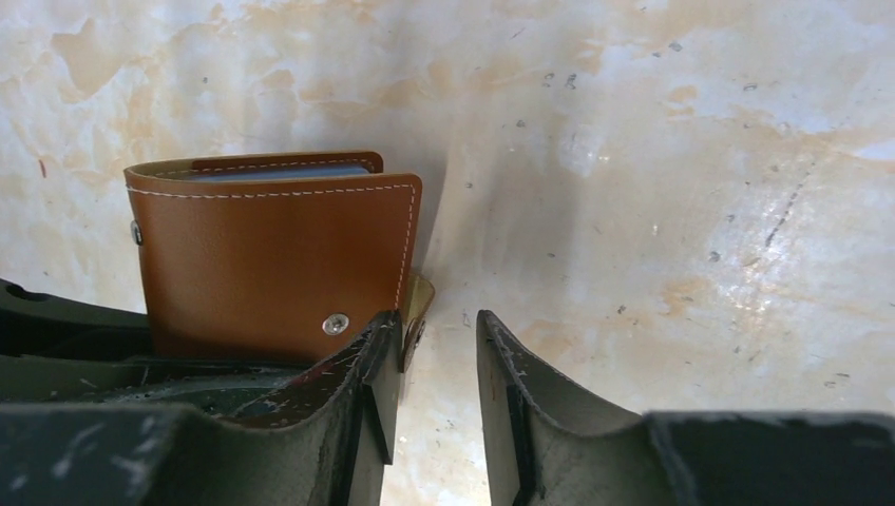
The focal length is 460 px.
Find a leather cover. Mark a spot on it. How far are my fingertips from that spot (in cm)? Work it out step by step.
Where the fingertips would meet: pixel (435, 319), depth: about 14.9 cm
Leather cover: pixel (278, 253), depth: about 12.7 cm
Ahead = object depth - fingertip depth = 12.7 - 14.9 = -2.2 cm
Right of the fingertips: about -4.3 cm
Down from the fingertips: about -2.1 cm
Distance = sqrt(ahead^2 + right^2 + down^2) = sqrt((-2.2)^2 + (-4.3)^2 + (-2.1)^2) = 5.3 cm
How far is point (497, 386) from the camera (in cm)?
9.3
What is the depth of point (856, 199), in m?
0.119
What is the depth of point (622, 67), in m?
0.130
